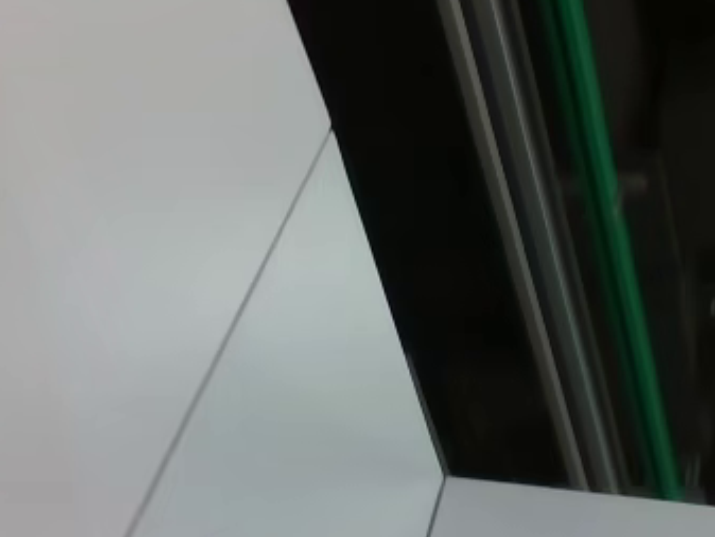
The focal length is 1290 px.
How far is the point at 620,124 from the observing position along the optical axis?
2.818 meters

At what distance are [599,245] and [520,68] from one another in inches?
20.63

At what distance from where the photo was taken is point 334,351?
3.332 ft

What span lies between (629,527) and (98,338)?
64.0 centimetres

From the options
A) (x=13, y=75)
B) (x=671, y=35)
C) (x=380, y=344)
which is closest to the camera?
(x=13, y=75)

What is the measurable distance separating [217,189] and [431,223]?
2065mm

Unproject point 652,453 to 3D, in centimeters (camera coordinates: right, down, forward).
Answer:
(75.5, 47.3, 326.7)

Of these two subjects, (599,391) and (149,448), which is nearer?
(149,448)

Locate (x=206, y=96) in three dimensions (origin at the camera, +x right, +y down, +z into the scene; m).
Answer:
(-0.095, -0.108, 0.831)

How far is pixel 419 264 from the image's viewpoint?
9.767 feet

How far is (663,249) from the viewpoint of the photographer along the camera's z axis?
305.3 cm

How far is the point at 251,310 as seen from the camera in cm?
87.9

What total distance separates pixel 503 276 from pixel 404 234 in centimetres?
24.5

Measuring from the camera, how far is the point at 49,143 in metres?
0.666

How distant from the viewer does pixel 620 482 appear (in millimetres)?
3314

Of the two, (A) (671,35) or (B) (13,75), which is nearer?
(B) (13,75)

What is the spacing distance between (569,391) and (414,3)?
1.058 m

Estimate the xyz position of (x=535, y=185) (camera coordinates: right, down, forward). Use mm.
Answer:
(376, -174, 2730)

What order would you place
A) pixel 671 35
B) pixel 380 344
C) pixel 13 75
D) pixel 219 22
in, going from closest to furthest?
1. pixel 13 75
2. pixel 219 22
3. pixel 380 344
4. pixel 671 35

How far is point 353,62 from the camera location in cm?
266.3

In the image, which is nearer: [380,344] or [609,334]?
[380,344]

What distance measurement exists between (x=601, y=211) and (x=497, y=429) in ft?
2.227

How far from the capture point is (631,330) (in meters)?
3.059
